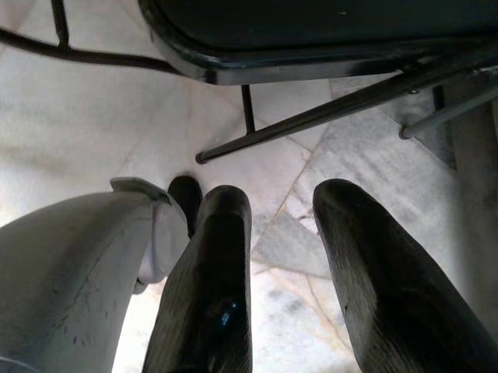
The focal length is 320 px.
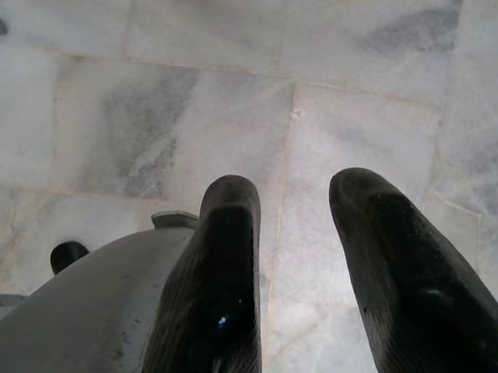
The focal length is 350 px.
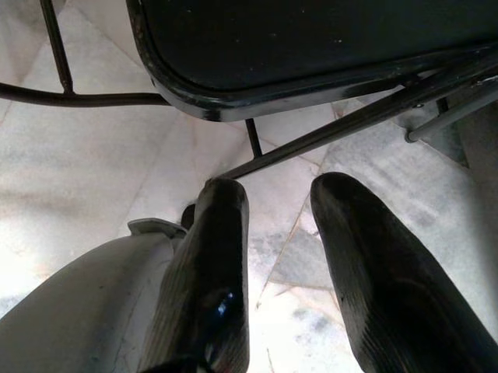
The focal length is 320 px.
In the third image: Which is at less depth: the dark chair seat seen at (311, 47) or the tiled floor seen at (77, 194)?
the dark chair seat

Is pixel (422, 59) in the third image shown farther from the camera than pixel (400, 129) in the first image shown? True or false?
false

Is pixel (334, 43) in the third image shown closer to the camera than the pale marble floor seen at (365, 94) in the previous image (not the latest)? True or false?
true

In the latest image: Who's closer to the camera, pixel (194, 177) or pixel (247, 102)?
pixel (247, 102)

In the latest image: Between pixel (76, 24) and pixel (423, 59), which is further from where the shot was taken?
pixel (76, 24)

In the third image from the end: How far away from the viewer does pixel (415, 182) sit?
26.1 inches

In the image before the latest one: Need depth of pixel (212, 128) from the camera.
25.0 inches

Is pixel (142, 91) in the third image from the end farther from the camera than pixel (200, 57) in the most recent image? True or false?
true

